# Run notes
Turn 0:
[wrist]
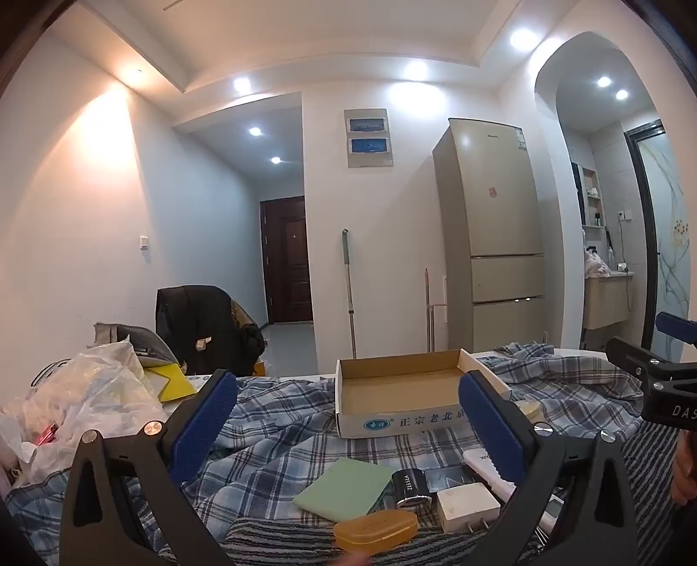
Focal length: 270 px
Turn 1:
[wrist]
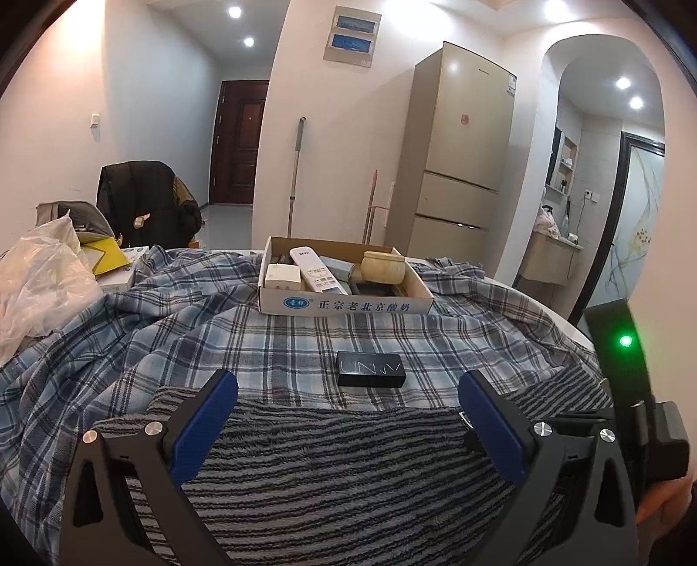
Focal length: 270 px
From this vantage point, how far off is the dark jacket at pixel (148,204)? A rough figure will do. roughly 106 centimetres
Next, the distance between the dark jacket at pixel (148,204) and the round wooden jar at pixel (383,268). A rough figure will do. roughly 136 centimetres
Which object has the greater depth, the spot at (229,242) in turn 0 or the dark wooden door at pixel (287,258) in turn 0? the dark wooden door at pixel (287,258) in turn 0
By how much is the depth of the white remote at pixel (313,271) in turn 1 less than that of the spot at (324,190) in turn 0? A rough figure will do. 138 centimetres
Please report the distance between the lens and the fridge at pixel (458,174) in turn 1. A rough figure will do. roughly 128 centimetres
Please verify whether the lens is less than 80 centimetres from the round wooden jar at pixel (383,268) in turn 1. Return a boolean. true
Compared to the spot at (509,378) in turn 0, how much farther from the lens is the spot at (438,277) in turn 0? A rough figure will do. roughly 138 centimetres
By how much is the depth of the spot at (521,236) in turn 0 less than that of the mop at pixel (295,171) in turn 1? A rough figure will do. 32 centimetres
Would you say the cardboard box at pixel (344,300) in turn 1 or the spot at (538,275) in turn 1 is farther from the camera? the spot at (538,275) in turn 1
